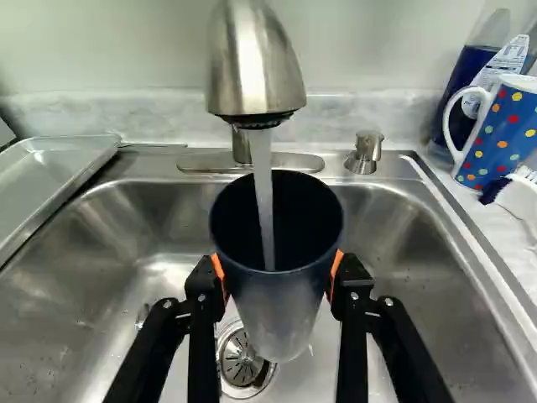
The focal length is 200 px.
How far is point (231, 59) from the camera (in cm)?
9.0
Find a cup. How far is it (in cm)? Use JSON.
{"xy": [502, 138], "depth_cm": 23.7}
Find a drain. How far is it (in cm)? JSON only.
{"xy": [247, 373], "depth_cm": 32.2}
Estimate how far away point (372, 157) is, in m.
0.318
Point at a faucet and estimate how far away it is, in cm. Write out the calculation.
Pixel: (254, 90)
Edges: (208, 81), (302, 81)
Span in pixels = 302 - 208 = 94 px
True span: about 4.5 cm
Distance from the camera = focal length * true span / span in pixels = 200 * 4.5 / 94 = 9.6 cm
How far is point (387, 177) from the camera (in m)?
0.313
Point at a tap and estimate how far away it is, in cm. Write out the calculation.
Pixel: (361, 161)
Edges: (355, 148), (380, 158)
Span in pixels = sqrt((380 - 355)^2 + (158 - 148)^2) = 27 px
True span: about 4.2 cm
Distance from the camera = focal length * true span / span in pixels = 200 * 4.2 / 27 = 31.1 cm
